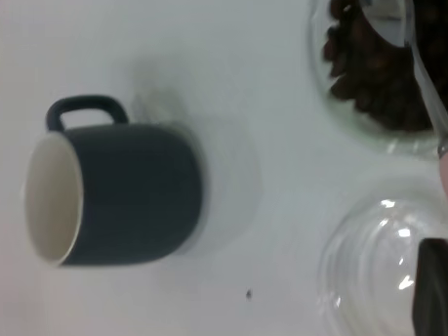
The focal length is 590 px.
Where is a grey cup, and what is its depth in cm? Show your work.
Pixel: (116, 192)
Opposite edges: (25, 180), (203, 180)
Apparent size = 203 - 25 = 178 px
Real size ≈ 11.2 cm
Distance from the camera = focal length × real size / apparent size = 590 × 11.2 / 178 = 37.1 cm
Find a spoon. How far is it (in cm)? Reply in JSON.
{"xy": [399, 18], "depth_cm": 20.5}
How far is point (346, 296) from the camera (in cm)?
30.5
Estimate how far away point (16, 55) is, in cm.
61.1
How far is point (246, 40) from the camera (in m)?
0.366
